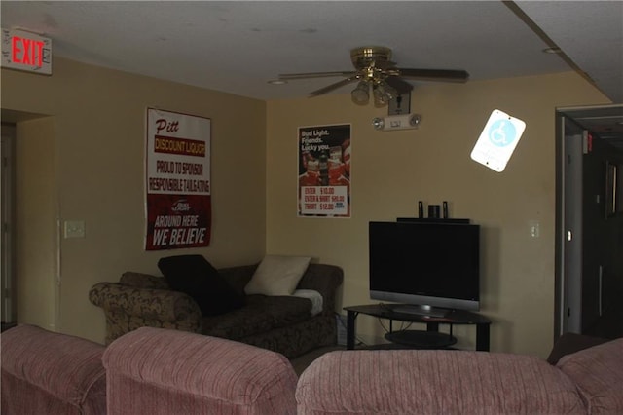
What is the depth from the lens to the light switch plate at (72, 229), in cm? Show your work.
Edges: (63, 229), (85, 229)
Actual size parallel to the image plane ≈ 16.1 cm
Apparent size = 85 − 63 = 22 px
Focal length ≈ 580 px
Depth = focal length × actual size ÷ apparent size = 580 × 16.1 ÷ 22 = 424.5 cm
